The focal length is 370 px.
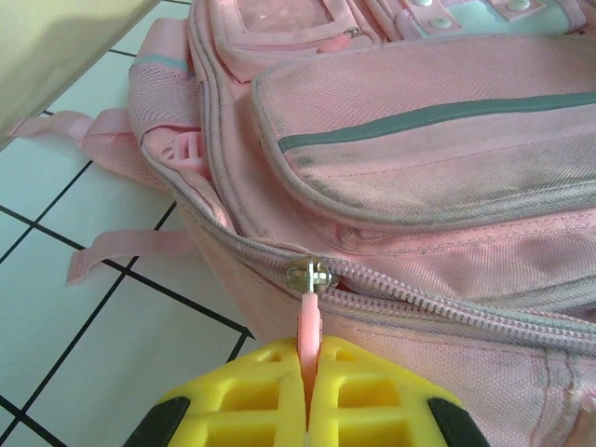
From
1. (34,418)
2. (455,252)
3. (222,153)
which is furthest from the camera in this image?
(34,418)

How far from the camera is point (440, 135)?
17.2cm

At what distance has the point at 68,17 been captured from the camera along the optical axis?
1.268 ft

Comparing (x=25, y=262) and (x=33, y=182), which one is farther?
(x=33, y=182)

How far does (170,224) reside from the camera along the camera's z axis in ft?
0.882

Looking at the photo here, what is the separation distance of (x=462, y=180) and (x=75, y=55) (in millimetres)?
431

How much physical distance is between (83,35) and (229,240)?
0.398 metres

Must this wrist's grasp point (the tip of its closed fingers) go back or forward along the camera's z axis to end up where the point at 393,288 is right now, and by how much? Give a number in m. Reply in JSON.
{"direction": "forward", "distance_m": 0.022}

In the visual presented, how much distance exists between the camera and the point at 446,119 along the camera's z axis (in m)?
0.178

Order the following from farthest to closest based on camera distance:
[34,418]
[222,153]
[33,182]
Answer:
[33,182] > [34,418] > [222,153]

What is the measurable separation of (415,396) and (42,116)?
421 millimetres

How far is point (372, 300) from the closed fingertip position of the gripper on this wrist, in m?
0.036

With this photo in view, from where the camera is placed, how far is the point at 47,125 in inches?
13.69

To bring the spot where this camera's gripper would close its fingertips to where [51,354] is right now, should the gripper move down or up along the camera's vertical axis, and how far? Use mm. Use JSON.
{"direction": "down", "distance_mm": 47}

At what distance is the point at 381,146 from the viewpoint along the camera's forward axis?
17.1 centimetres

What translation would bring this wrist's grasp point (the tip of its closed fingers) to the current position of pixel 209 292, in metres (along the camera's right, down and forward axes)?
(-0.058, 0.009, 0.144)

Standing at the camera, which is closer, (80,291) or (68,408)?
(68,408)

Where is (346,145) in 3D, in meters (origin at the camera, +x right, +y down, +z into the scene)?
(0.024, -0.037, 0.172)

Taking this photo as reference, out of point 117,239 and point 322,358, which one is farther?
point 117,239

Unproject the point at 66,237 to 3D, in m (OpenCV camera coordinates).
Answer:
(-0.174, 0.009, 0.277)

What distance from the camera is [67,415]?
0.692ft

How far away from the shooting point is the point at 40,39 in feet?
1.215

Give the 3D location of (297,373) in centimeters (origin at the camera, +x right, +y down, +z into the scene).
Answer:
(0.0, 2.9, 7.2)

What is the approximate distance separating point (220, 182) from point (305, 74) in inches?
3.26

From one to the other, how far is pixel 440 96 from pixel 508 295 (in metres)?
0.110

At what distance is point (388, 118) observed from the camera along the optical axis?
7.21 inches
